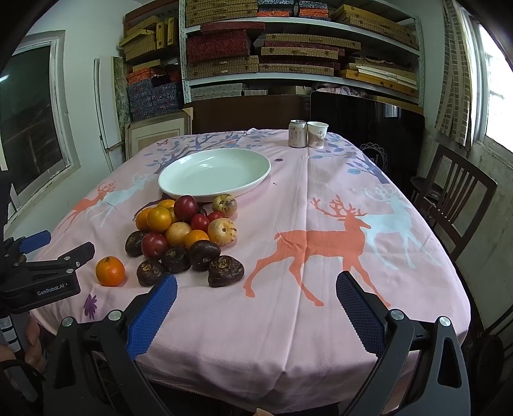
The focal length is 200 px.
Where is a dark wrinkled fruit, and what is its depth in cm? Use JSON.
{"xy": [225, 270], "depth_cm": 21.9}
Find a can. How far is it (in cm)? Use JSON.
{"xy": [298, 130], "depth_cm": 59.2}
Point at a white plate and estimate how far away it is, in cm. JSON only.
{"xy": [207, 173], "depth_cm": 46.2}
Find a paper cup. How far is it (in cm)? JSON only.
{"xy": [317, 129], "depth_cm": 56.9}
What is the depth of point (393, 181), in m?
1.292
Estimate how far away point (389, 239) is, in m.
0.263
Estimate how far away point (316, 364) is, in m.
0.134
